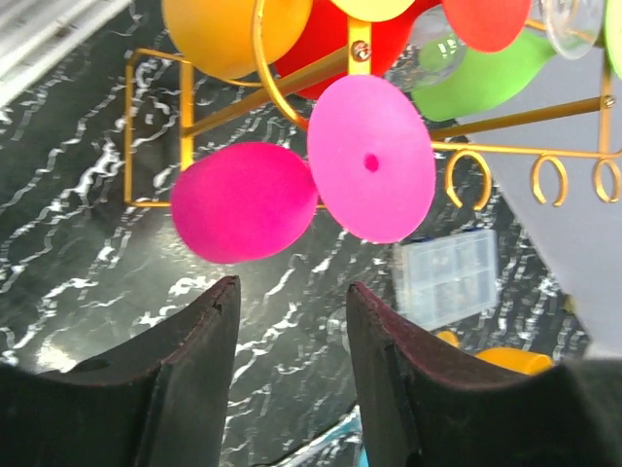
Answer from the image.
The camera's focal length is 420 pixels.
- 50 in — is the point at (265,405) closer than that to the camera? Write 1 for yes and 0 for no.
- 1
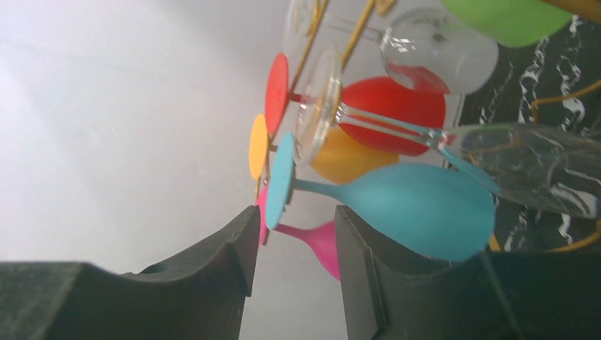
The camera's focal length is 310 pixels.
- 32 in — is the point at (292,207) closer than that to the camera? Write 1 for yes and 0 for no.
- 1
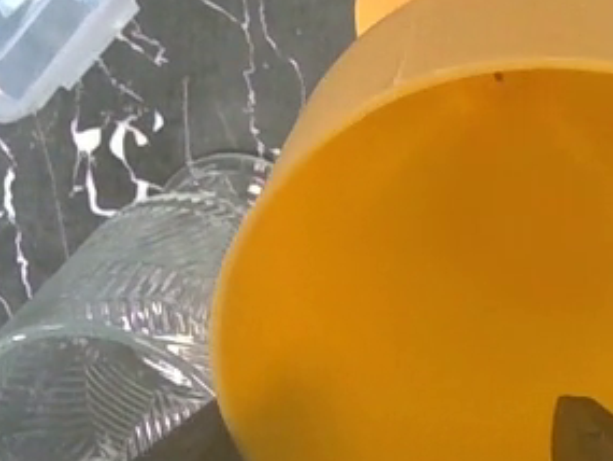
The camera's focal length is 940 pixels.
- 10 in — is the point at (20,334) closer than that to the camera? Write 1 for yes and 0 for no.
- 1
